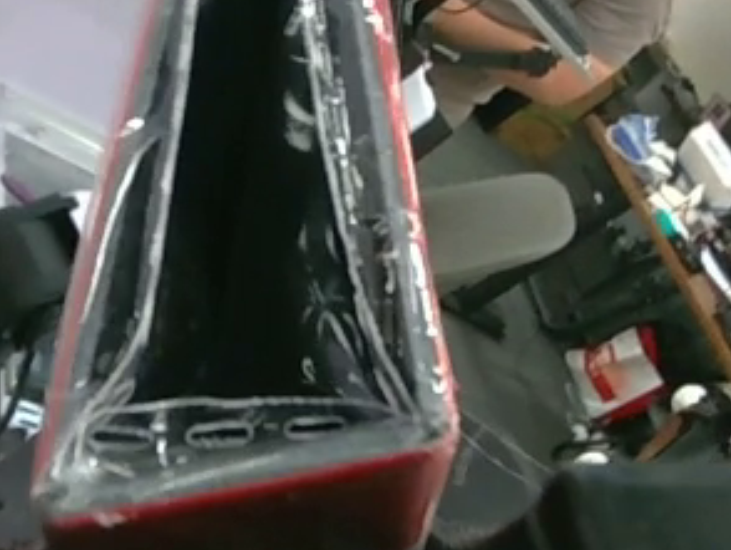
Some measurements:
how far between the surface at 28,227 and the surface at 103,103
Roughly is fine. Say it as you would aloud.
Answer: thirty-eight centimetres
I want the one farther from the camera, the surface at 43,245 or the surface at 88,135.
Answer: the surface at 88,135
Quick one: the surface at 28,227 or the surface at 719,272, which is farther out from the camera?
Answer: the surface at 719,272
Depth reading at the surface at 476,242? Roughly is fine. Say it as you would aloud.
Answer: two hundred thirty-four centimetres
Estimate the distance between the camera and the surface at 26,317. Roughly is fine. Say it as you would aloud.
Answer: sixty-one centimetres
